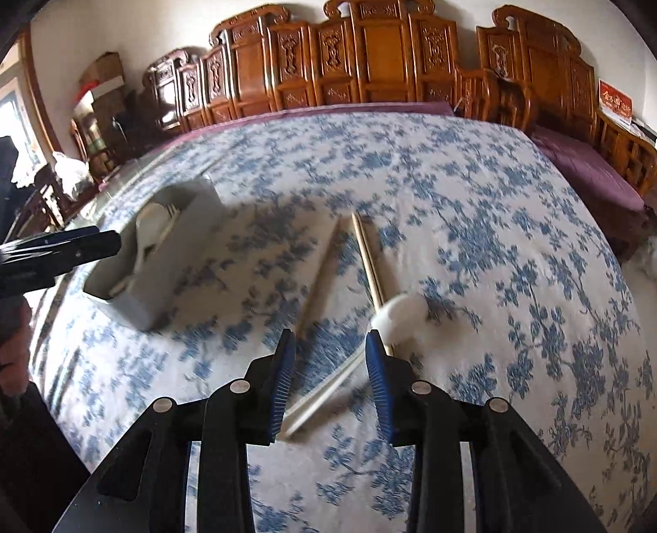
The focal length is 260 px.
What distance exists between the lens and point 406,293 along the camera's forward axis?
8.25 inches

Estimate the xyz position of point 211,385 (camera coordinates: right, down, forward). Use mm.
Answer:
(-93, 94, 177)

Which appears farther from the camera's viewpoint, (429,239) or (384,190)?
(384,190)

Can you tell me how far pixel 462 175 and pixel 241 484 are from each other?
0.395 m

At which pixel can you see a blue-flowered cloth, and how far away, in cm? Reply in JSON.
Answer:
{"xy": [459, 191], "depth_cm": 29.8}

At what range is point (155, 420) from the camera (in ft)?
0.183

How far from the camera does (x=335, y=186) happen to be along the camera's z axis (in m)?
0.337

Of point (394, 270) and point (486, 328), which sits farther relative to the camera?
point (394, 270)

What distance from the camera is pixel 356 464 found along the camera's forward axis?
128mm

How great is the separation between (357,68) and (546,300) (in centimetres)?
125.1

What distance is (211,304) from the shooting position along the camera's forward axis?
0.766 ft

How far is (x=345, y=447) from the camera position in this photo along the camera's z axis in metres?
0.137

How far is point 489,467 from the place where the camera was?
0.044 m

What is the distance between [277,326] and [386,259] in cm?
11.5

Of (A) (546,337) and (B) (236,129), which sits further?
(B) (236,129)

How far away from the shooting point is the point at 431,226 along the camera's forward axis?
26.0 cm

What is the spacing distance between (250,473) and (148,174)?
77.4 centimetres

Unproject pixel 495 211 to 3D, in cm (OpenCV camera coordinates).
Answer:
(20.0, -6.7, 26.3)

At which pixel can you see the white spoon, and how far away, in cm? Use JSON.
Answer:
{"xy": [399, 318], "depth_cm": 17.9}
